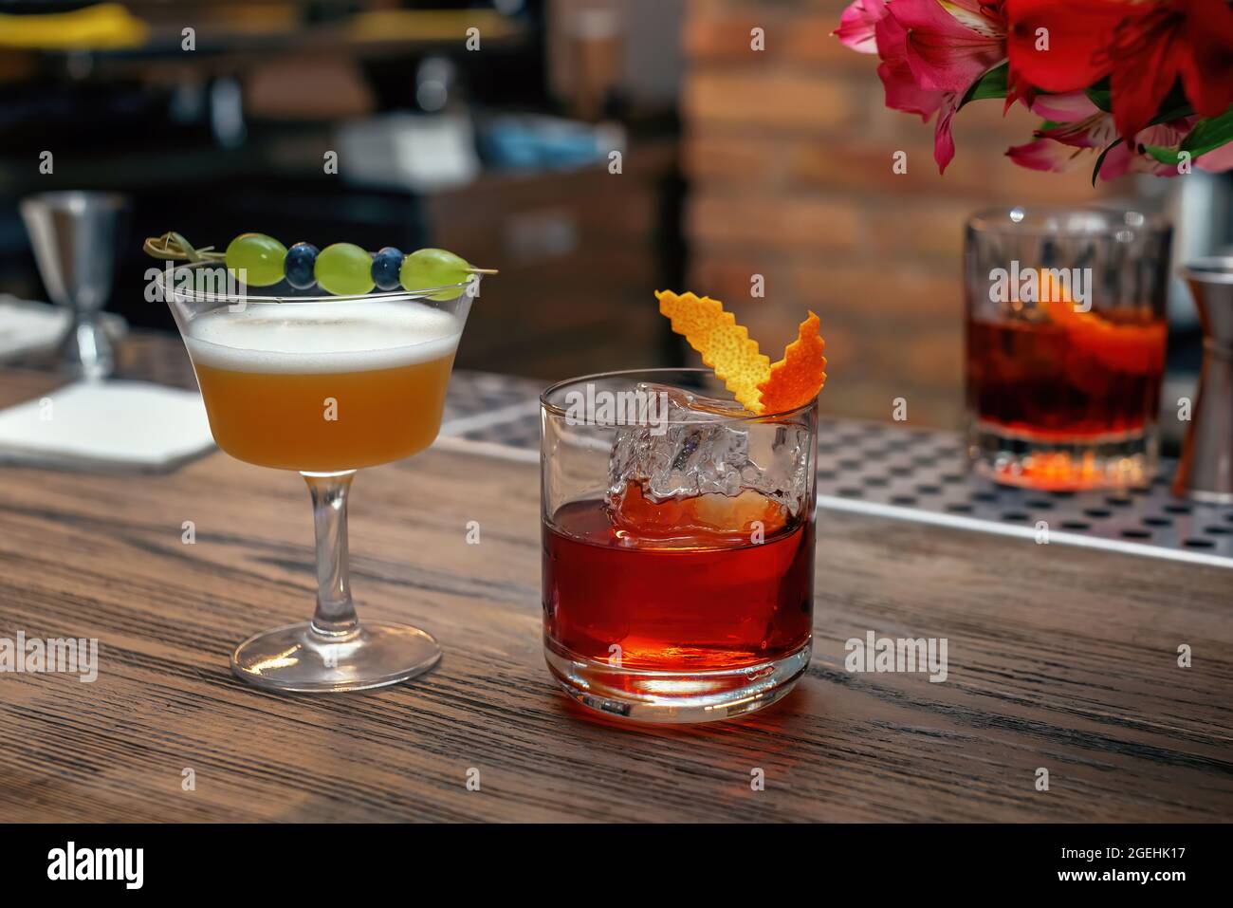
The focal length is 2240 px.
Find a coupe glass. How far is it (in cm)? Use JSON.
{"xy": [321, 434], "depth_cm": 67.6}
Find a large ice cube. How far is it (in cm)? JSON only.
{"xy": [709, 454], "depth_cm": 64.0}
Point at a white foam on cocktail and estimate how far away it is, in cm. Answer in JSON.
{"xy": [323, 337], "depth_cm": 66.5}
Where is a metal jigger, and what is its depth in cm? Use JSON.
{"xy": [78, 269], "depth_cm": 111.6}
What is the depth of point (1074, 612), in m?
0.747
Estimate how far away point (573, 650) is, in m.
0.662
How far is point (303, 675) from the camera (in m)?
0.693
